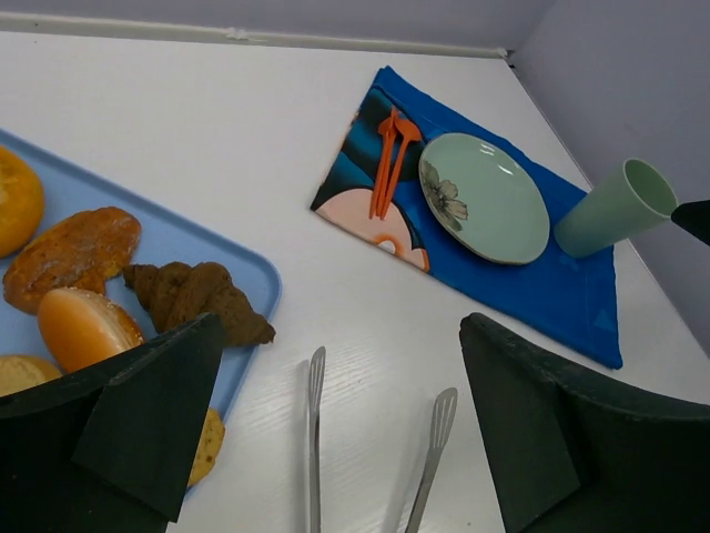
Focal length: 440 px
Input: In terms of depth, which comes first from the camera: the round bun at pixel (83, 328) or pixel (120, 504)?
Output: pixel (120, 504)
Input: How far back from the lens is the oblong brown roll at pixel (71, 255)? Report lengths in centimetres.
Output: 31.5 centimetres
Input: Distance of pixel (555, 471) from camera < 10 centimetres?
Output: yes
Input: What's the depth of the dark croissant at pixel (200, 294) in this frame? Report lengths in centimetres.
Output: 31.4 centimetres
Input: Does pixel (52, 227) appear closer to the camera than pixel (475, 501) in this picture?
Output: yes
Input: Tell me the distance between the camera and pixel (322, 277). Report lengths in centimetres.
Output: 42.6 centimetres
Input: Work out how far pixel (148, 39) is from the camera's viewpoint. Report lengths in centimetres.
Output: 48.2 centimetres
